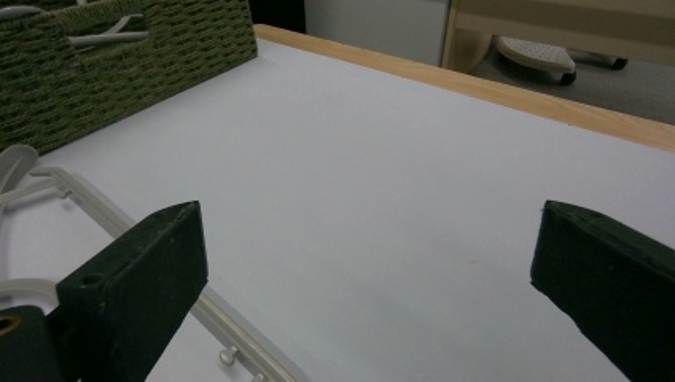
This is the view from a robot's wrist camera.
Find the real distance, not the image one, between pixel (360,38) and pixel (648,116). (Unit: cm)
Best guess: 124.4 centimeters.

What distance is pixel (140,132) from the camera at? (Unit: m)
Estimated at 0.391 meters.

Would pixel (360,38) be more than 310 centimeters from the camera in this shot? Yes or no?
No

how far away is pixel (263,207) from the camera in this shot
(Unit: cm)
It's 29.5 centimeters away.

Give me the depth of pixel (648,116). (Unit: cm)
That's 138.1 centimeters.

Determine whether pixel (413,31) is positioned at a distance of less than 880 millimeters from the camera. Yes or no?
No

